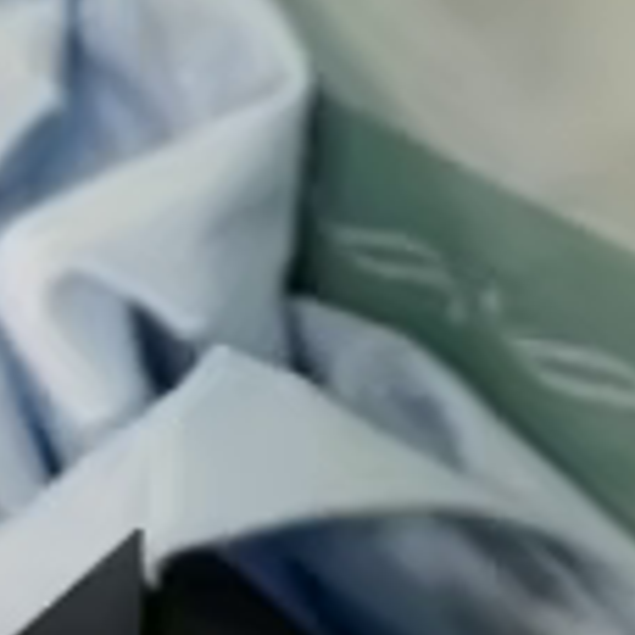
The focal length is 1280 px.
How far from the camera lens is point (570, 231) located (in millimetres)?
164

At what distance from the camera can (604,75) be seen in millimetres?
154

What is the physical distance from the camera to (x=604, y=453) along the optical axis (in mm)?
171

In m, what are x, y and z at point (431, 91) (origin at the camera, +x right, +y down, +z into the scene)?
(0.015, -0.030, 0.174)

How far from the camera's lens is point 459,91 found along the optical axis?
170mm

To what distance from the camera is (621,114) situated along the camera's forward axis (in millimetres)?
154

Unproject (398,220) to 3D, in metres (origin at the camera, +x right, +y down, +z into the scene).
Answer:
(0.011, -0.014, 0.186)

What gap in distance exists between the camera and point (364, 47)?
0.18 metres

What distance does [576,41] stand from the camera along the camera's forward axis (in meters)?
0.15

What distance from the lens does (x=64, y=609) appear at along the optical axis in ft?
0.52

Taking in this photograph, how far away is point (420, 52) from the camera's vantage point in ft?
0.57
